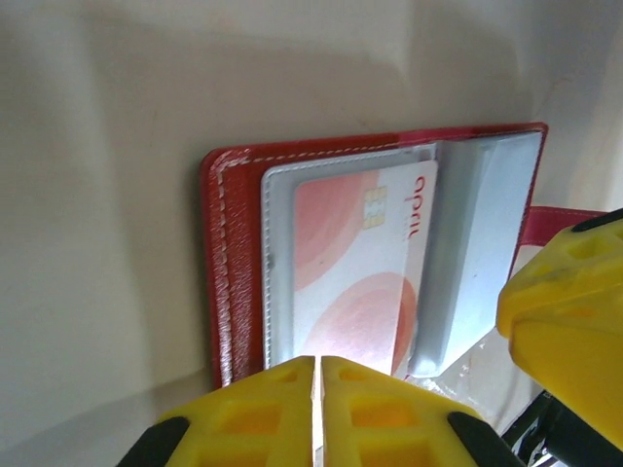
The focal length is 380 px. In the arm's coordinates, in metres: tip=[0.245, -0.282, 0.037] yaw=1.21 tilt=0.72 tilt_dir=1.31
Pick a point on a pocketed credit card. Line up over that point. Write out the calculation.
Pocketed credit card: at (360, 273)
Spot straight below the gripper: (298, 358)
Gap right in the picture ~ 0.022 m
Gap up in the picture ~ 0.018 m
Picture right, in the arm's axes = (cos(yaw), sin(yaw)) = (cos(1.21), sin(1.21)) = (0.353, 0.936)
Picture up, in the arm's axes = (-sin(yaw), cos(yaw)) = (-0.936, 0.353)
Move = gap right * picture right + gap up * picture up = 0.022 * (0.353, 0.936) + 0.018 * (-0.936, 0.353) = (-0.009, 0.027) m
Goal = tip + move = (0.245, -0.282) + (-0.009, 0.027) = (0.236, -0.255) m
Distance to move = sqrt((-0.009)**2 + 0.027**2) = 0.028 m
Lined up before the move (within 0.02 m)? 0.028 >= 0.02, so no
